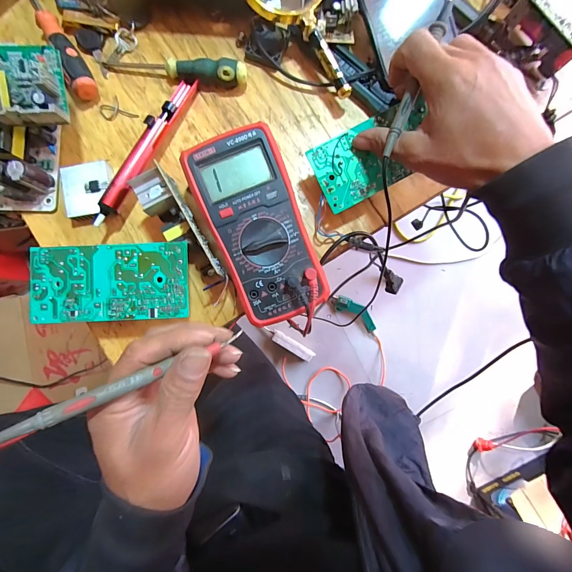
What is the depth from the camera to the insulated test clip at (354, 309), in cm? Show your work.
Opposite edges: (333, 298), (376, 327)
True size across the view: about 14.5 cm
Apparent size = sqrt((376 - 333)^2 + (327 - 298)^2) = 52 px
Focal length: about 310 px
Depth = focal length * true size / apparent size = 310 * 14.5 / 52 = 86.4 cm
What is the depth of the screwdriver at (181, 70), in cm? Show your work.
Opposite edges: (102, 61), (246, 81)
True size across the view: about 15.6 cm
Apparent size = sqrt((246 - 102)^2 + (81 - 61)^2) = 145 px
Depth = focal length * true size / apparent size = 310 * 15.6 / 145 = 33.4 cm
